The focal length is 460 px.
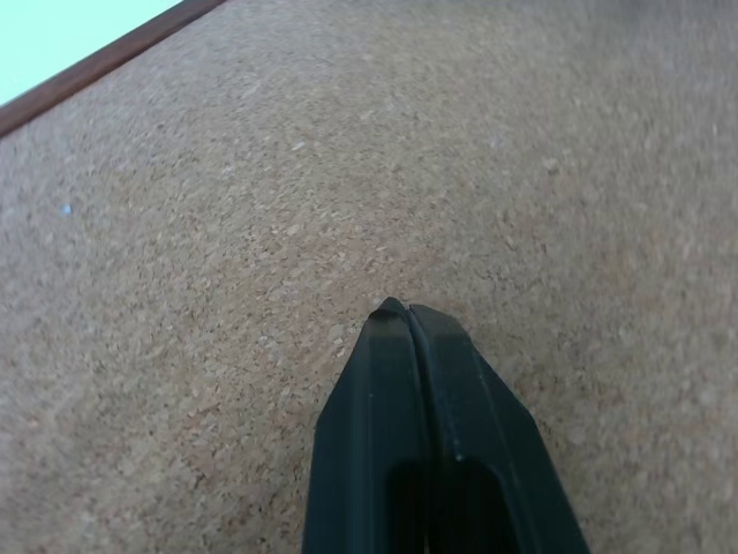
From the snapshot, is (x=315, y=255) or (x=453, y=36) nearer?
(x=315, y=255)

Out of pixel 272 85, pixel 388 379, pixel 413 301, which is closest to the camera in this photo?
pixel 388 379

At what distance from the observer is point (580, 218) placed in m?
0.117

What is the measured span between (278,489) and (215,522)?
0.013 metres

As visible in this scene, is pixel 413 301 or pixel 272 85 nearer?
pixel 413 301

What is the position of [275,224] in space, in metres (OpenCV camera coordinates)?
(-0.027, -0.016, 0.130)

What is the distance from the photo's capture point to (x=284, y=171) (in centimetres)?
14.2

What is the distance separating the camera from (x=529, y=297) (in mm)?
107

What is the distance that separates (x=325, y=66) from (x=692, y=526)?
172 mm

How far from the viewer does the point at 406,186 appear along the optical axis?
132 millimetres

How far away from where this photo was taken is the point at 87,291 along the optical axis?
12.5 cm

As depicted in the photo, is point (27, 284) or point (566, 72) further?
point (566, 72)

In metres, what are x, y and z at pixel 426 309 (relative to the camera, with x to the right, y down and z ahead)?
(0.012, 0.006, 0.097)

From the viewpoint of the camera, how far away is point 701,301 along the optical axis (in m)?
0.101

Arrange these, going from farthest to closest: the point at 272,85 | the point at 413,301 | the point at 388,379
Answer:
1. the point at 272,85
2. the point at 413,301
3. the point at 388,379

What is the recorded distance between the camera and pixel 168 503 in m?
0.091

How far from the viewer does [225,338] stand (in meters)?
0.111

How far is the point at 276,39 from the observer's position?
0.190m

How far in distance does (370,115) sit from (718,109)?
0.341 feet

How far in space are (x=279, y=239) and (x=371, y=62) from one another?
0.284 ft

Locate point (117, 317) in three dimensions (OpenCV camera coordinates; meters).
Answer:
(-0.066, 0.010, 0.119)

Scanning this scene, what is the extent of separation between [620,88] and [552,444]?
11.7cm

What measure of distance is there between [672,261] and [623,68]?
0.079 m
